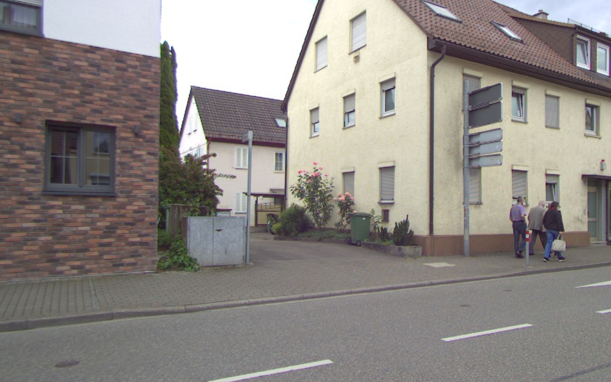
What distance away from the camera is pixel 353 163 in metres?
16.1

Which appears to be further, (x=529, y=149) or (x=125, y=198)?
(x=529, y=149)

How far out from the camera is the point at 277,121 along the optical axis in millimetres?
33182

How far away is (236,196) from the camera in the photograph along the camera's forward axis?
100 ft

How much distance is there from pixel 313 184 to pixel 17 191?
34.9 ft

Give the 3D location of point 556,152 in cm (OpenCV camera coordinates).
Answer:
(917, -134, 1595)

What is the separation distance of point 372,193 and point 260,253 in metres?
5.16

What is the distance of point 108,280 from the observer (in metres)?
8.30

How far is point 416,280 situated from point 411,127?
556 cm

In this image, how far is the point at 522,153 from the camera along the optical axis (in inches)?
590

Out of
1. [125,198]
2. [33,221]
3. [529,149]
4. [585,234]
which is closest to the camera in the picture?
[33,221]

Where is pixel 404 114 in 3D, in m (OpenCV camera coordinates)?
(3.02, -2.24, 13.71)

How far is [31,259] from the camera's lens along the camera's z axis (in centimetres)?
841

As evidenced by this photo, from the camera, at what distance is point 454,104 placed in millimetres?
13558

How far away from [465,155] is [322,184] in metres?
6.26

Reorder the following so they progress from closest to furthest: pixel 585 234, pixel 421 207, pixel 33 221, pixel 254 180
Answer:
pixel 33 221 < pixel 421 207 < pixel 585 234 < pixel 254 180

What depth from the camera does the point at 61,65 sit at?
874 centimetres

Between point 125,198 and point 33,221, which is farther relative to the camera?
point 125,198

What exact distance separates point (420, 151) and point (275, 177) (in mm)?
19593

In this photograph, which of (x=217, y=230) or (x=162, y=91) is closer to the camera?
(x=217, y=230)

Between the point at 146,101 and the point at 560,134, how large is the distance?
1423 centimetres

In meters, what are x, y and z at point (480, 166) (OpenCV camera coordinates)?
(5.55, -0.74, 14.03)

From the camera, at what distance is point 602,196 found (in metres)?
17.3
